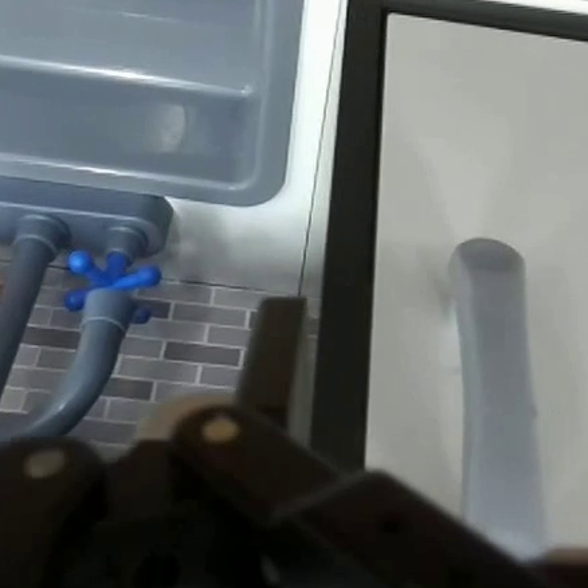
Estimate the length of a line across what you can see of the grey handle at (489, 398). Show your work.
Real size ≈ 1.5 cm
Edges: (464, 401), (532, 395)
Apparent size = √((532 − 464)² + (401 − 395)²) = 68 px
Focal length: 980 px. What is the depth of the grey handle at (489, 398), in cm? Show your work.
Depth = focal length × real size / apparent size = 980 × 1.5 / 68 = 21.6 cm
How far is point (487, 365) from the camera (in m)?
0.226
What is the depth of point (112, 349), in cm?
43.9
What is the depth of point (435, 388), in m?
0.251
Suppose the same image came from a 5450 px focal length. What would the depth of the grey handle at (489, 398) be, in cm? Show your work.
Depth = focal length × real size / apparent size = 5450 × 1.5 / 68 = 120.2 cm
